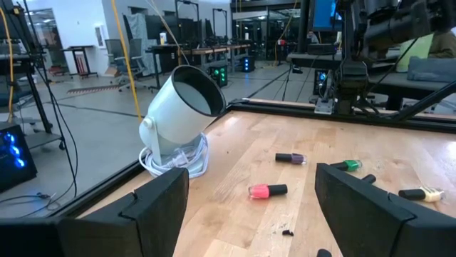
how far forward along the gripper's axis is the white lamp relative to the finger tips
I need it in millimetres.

The axial distance from the jaws to the white lamp is 247 millimeters.

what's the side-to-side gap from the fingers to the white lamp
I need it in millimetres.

Laterally, the white lamp lies away from the gripper tips by 75 millimeters left.

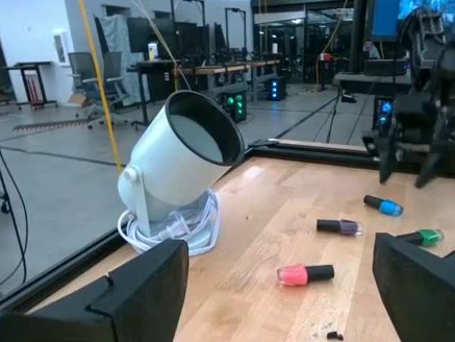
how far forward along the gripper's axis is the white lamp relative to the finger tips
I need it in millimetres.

The axial distance from the jaws to the white lamp is 248 millimeters.

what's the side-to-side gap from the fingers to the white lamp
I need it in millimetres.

Laterally, the white lamp lies away from the gripper tips by 73 millimeters left.

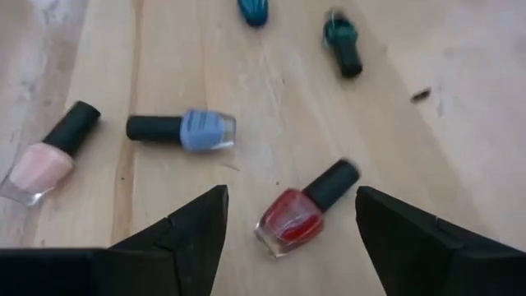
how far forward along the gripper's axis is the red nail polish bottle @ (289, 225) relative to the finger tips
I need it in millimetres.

The axial distance from the jaws to the red nail polish bottle @ (289, 225) is 13 millimeters.

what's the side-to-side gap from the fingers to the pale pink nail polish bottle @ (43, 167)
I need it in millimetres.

Laterally, the pale pink nail polish bottle @ (43, 167) lies away from the gripper tips by 129 millimeters left.

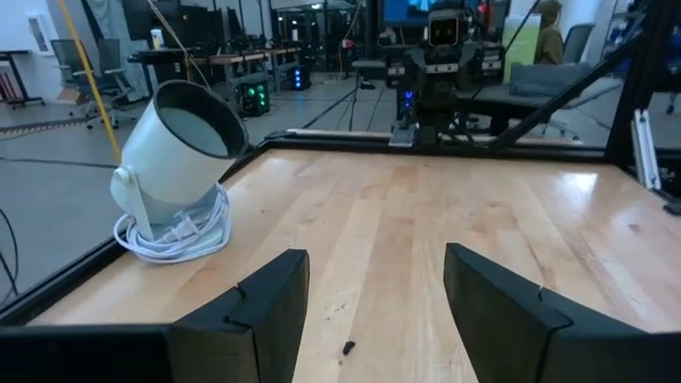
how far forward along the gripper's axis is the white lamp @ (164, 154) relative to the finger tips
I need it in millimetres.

The axial distance from the jaws to the white lamp @ (164, 154) is 240 millimeters.

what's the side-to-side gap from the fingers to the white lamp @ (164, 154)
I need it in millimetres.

Laterally, the white lamp @ (164, 154) lies away from the gripper tips by 191 millimeters left.

